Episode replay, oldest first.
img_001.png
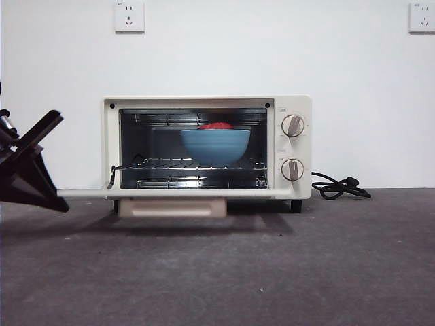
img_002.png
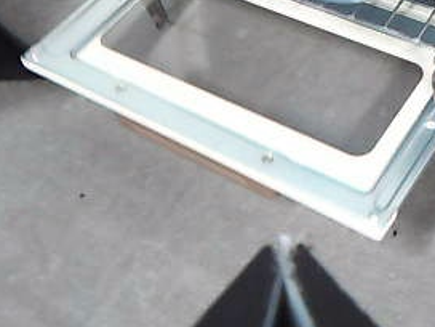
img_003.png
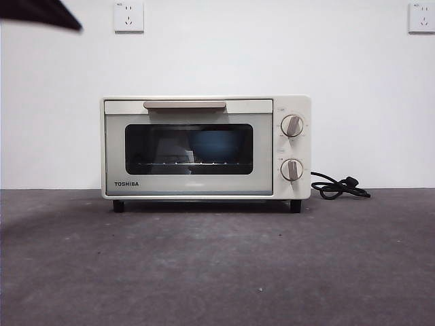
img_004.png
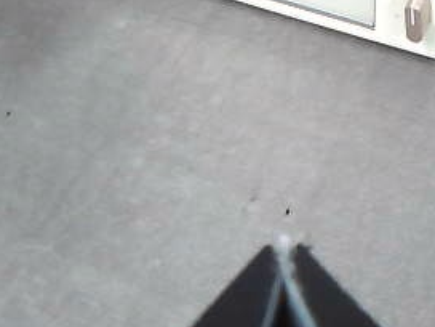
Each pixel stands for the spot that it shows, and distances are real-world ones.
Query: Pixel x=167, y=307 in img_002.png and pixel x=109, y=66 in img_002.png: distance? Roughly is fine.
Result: about 0.18 m
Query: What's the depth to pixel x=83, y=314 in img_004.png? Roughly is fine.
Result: about 0.45 m
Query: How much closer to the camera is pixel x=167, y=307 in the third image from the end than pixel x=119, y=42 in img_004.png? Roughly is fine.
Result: 0.09 m
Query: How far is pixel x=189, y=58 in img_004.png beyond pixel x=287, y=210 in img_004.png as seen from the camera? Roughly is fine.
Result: about 0.07 m
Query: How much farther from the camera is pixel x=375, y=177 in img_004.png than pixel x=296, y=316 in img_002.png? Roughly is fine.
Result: 0.36 m
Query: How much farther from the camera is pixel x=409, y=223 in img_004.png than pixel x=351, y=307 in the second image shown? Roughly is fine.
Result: 0.34 m
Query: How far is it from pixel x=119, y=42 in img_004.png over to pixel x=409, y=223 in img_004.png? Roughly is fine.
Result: about 0.26 m
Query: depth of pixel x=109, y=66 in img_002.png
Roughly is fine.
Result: about 0.52 m
